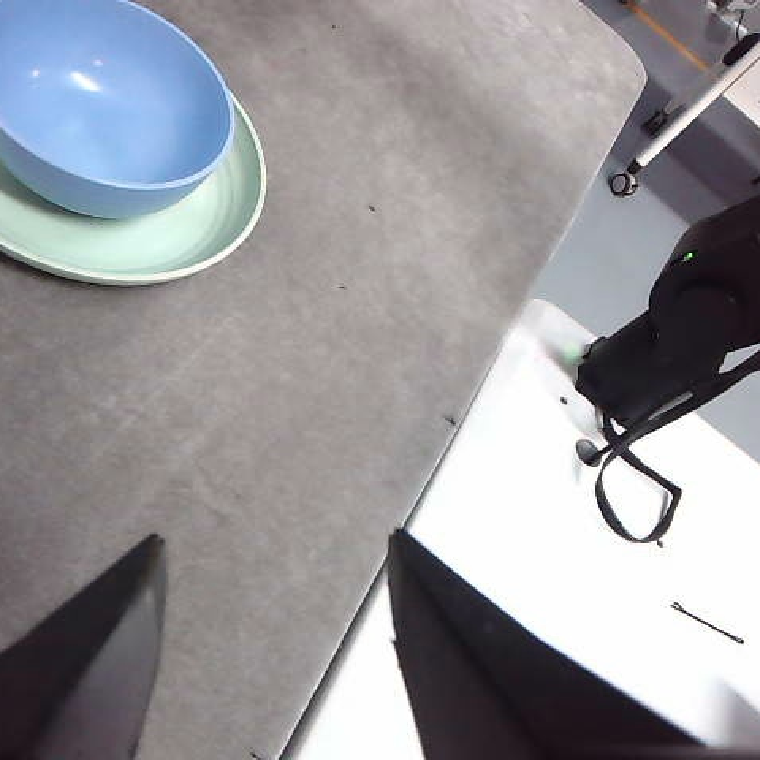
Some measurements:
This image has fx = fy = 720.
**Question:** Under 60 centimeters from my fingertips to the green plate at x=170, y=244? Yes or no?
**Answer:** yes

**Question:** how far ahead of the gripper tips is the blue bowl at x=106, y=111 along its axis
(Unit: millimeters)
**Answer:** 346

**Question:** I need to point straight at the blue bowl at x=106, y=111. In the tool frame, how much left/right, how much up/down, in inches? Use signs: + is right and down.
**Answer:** [-4.0, -2.8]

